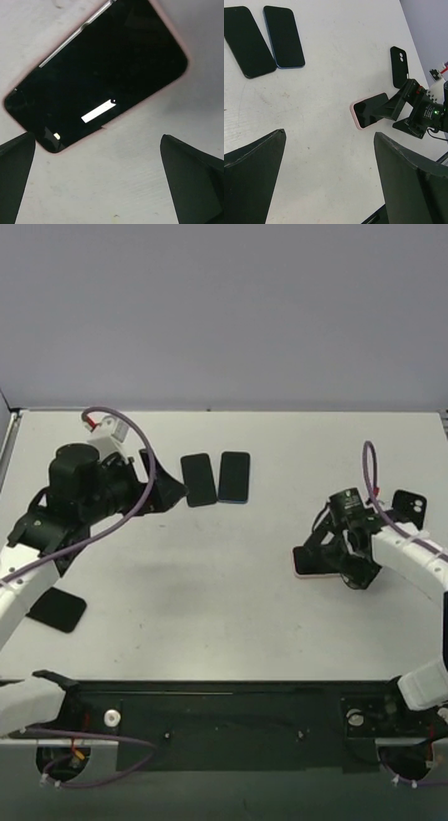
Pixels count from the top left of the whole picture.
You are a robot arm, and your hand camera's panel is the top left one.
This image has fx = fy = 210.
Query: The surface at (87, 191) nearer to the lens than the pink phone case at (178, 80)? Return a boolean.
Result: false
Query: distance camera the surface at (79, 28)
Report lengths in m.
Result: 0.149
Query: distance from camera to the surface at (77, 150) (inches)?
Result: 8.0
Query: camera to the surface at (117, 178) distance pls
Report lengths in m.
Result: 0.213
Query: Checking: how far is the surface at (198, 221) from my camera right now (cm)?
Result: 9.4
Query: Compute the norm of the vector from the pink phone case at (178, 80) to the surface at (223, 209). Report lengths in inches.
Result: 4.0
